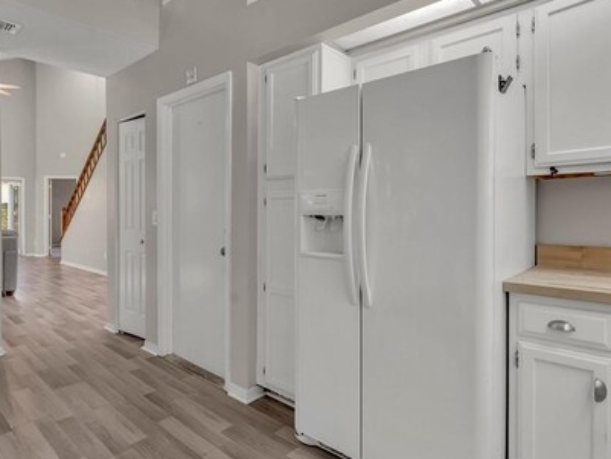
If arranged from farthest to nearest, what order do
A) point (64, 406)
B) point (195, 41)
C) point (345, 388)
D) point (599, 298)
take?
1. point (195, 41)
2. point (64, 406)
3. point (345, 388)
4. point (599, 298)

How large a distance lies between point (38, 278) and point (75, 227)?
1574 millimetres

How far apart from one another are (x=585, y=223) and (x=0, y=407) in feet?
11.6

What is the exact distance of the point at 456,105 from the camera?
1620mm

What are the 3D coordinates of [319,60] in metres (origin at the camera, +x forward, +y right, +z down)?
(2.40, 0.08, -1.01)

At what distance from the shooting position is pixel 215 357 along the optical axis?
314 centimetres

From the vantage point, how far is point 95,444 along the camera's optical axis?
2.18m

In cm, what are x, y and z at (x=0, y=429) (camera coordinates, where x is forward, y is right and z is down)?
(228, -177, 115)

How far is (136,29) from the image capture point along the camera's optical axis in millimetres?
3304

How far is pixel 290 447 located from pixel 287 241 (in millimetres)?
1174

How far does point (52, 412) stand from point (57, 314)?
261 centimetres

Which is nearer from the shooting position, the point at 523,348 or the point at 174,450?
the point at 523,348

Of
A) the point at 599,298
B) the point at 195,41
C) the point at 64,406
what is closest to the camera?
the point at 599,298

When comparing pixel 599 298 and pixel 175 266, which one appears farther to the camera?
pixel 175 266

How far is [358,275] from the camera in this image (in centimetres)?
191

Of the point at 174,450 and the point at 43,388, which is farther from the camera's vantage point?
the point at 43,388

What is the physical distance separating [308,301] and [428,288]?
675 millimetres

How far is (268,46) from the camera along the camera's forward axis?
2.59 m

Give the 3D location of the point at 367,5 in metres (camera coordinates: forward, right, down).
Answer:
(2.12, 0.32, -1.18)

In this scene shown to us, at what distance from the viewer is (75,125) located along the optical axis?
9.04 m

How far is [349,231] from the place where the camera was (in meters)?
1.90

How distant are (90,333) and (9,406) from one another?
1.56 meters

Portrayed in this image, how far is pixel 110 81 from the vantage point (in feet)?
13.8
